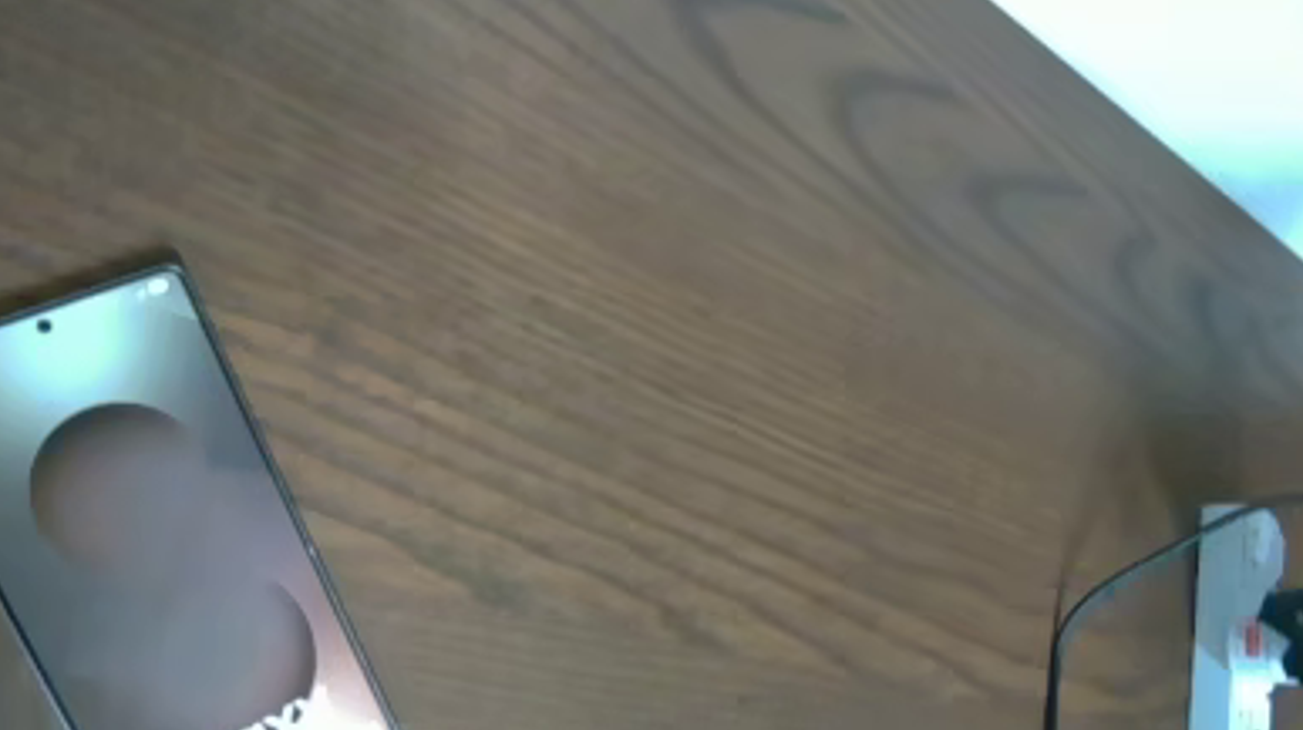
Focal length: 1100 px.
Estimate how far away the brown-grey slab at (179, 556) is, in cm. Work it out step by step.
Actual size ≈ 7.7 cm
Opposite edges: (20, 639), (292, 499)
Size in the image = √((292 − 20)² + (639 − 499)²) = 306 px
Depth = focal length × actual size ÷ size in the image = 1100 × 7.7 ÷ 306 = 27.7 cm
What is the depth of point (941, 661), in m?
0.509
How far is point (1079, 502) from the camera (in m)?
0.587
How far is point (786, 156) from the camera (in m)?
0.464
